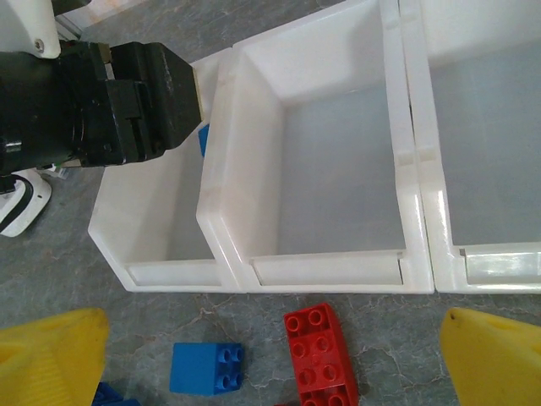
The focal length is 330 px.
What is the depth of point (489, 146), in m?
0.215
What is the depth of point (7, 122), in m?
0.138
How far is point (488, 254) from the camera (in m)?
0.157
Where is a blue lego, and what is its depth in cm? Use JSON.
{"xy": [205, 368], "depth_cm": 22.1}
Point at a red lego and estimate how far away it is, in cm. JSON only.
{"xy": [319, 347], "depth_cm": 20.3}
